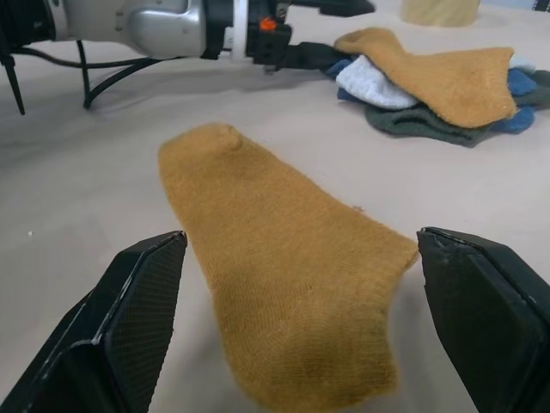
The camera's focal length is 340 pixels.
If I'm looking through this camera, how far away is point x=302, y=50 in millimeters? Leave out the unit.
297

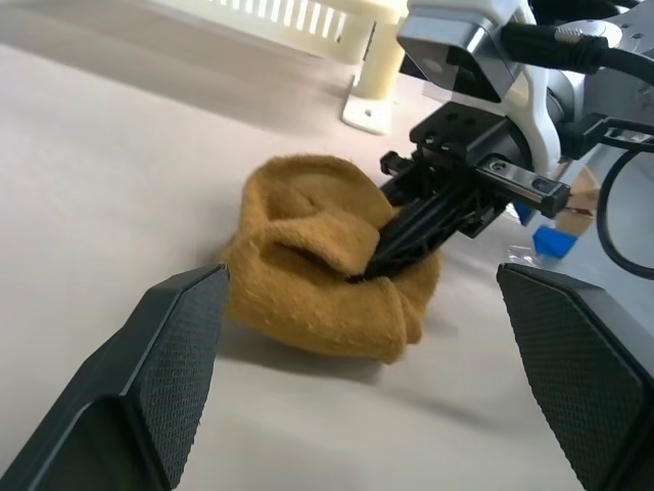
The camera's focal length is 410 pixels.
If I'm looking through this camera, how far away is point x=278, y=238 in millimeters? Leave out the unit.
145

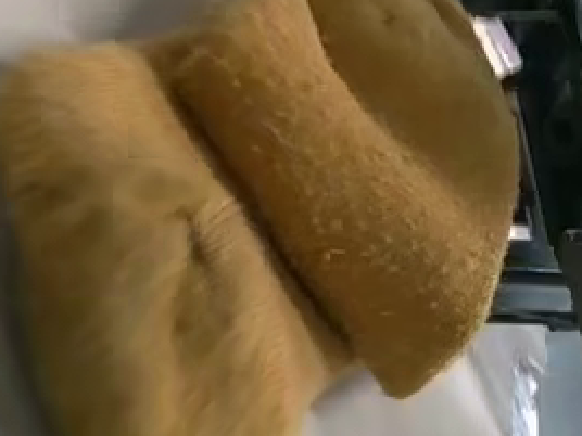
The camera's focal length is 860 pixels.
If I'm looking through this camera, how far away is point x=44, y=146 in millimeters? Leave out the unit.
104

